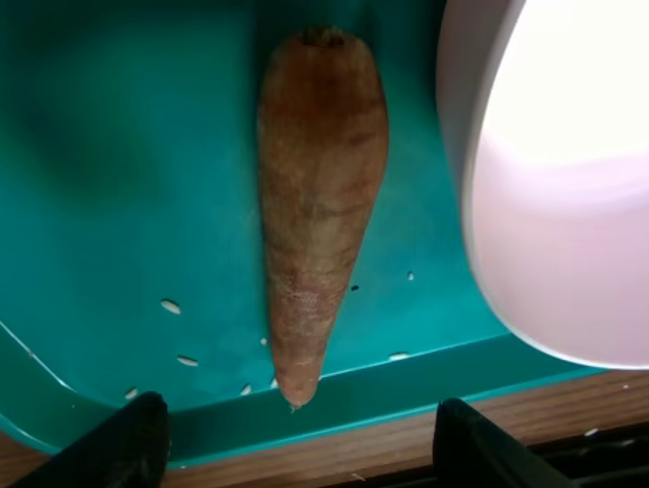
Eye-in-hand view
Query: Could a parallel gripper set to 1 centimetre close around the thin orange carrot? (yes/no)
Result: No.
Query: Along the viewing direction, how far away is the thin orange carrot? Roughly is fine. Spell it out.
Result: Nine centimetres.
Query: Estimate the camera's range to the pale pink plate. Roughly is fine. Spell it out.
Result: Twelve centimetres.
Query: Say the depth of the teal tray. Roughly is fine. Spell it out.
Result: Twelve centimetres.
